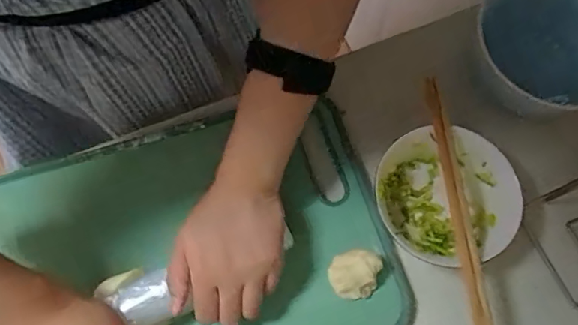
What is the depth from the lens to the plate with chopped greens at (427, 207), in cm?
44.1
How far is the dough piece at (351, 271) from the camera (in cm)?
42.2
